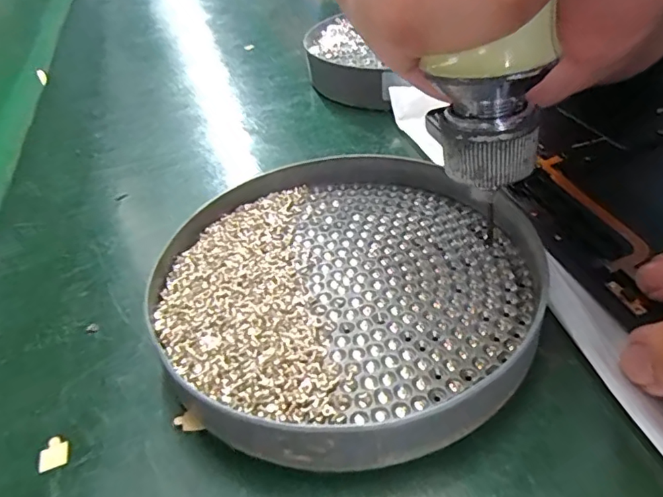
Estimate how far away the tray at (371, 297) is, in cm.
16.1
